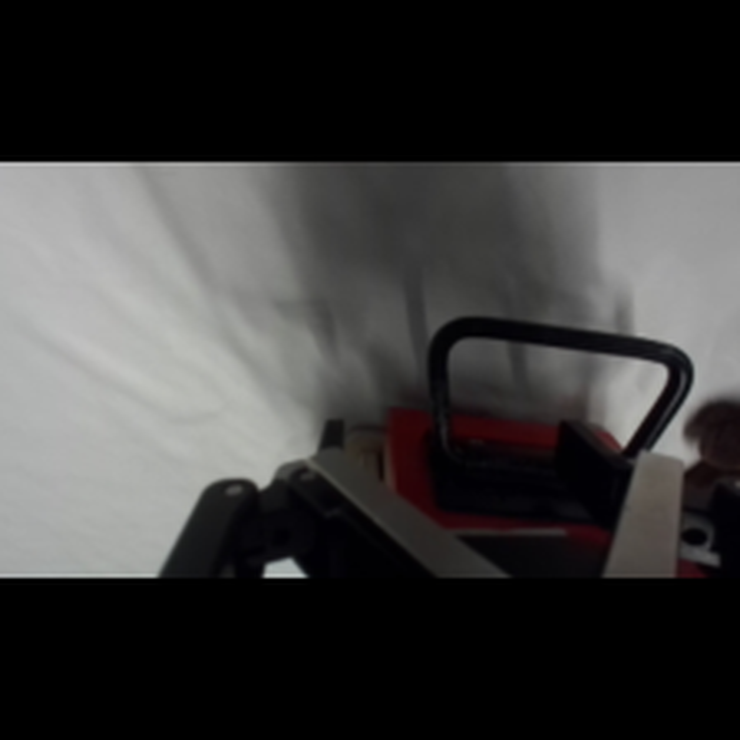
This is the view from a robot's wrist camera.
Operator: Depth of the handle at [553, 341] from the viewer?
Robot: 143 mm
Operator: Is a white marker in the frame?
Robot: Nope
